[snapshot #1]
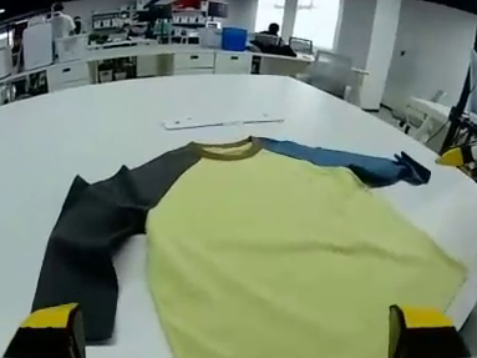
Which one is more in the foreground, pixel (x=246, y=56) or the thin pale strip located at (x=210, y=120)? The thin pale strip located at (x=210, y=120).
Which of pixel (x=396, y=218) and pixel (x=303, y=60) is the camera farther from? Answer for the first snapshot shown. Pixel (x=303, y=60).
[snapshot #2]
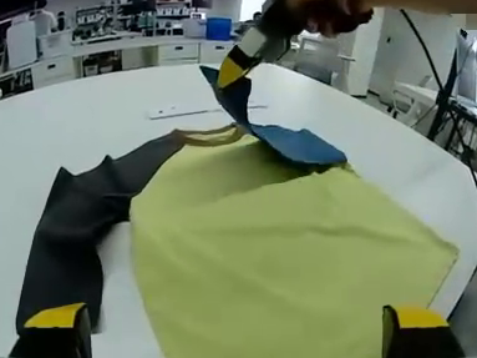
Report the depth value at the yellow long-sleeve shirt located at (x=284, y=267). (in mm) 237 mm.
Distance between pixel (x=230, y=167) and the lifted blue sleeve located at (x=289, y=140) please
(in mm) 155 mm.
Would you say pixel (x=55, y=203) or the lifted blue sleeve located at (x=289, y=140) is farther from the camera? The lifted blue sleeve located at (x=289, y=140).
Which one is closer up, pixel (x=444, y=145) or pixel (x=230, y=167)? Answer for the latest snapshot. Pixel (x=230, y=167).
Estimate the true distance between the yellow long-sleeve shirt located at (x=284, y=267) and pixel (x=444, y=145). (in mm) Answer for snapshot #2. 1891 mm.
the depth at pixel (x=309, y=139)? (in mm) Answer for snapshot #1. 567 mm.
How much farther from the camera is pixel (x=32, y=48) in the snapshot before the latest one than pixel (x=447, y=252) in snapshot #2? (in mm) 1201 mm.
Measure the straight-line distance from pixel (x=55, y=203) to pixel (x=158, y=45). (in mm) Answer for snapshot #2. 2306 mm.
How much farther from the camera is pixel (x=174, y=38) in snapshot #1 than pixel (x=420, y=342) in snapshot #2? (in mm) 4837 mm.
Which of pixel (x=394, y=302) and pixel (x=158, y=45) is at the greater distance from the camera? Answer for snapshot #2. Pixel (x=158, y=45).
